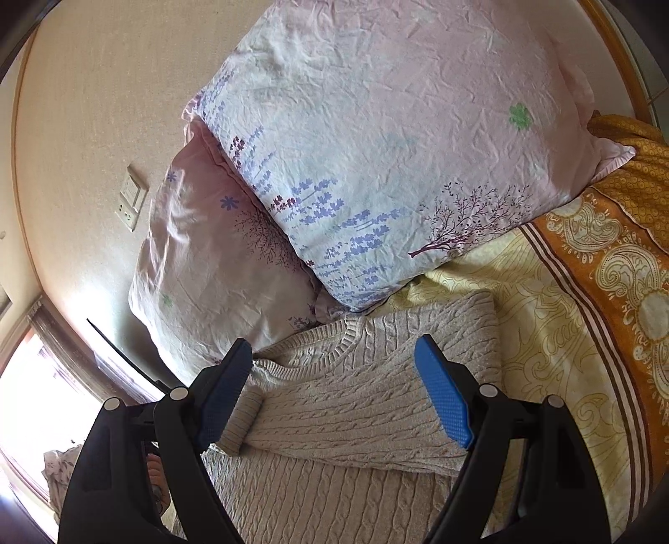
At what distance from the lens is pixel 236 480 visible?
0.752ft

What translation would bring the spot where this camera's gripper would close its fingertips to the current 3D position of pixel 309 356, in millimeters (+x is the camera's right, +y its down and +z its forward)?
(-36, 85, 224)

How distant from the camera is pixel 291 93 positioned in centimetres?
19.9

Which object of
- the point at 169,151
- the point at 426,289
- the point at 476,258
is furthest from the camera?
the point at 169,151

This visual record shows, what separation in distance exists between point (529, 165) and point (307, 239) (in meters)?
0.247

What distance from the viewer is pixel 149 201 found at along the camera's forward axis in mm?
449

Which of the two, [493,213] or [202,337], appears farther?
[202,337]

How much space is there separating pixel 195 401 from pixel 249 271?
0.288 m

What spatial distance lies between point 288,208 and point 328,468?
0.274 m

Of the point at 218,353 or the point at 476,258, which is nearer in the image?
the point at 476,258

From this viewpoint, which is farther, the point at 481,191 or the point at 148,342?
the point at 148,342

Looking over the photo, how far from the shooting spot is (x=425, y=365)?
100 mm

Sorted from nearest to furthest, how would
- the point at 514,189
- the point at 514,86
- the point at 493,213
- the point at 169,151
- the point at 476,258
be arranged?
the point at 514,86, the point at 514,189, the point at 493,213, the point at 476,258, the point at 169,151

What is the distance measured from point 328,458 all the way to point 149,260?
44.1 centimetres

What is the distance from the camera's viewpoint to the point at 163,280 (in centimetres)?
35.7

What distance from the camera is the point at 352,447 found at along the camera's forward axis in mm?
183

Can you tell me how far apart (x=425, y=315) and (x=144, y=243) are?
0.502 meters

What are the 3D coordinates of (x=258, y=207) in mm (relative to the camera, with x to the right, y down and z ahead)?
(-112, -94, 362)

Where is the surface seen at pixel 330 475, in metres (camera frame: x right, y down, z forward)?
(-0.003, 0.176, 0.172)

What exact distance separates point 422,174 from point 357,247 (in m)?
0.109

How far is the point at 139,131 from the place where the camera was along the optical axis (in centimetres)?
34.7

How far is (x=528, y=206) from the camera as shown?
0.614ft

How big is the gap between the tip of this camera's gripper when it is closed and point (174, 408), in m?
0.086

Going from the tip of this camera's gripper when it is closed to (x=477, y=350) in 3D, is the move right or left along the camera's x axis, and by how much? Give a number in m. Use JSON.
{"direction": "right", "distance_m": 0.101}

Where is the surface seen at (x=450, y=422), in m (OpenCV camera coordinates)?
(0.040, 0.051, 0.070)

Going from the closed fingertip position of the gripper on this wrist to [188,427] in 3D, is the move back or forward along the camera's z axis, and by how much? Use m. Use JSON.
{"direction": "back", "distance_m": 0.072}

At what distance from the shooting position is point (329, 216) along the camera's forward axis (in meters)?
0.261
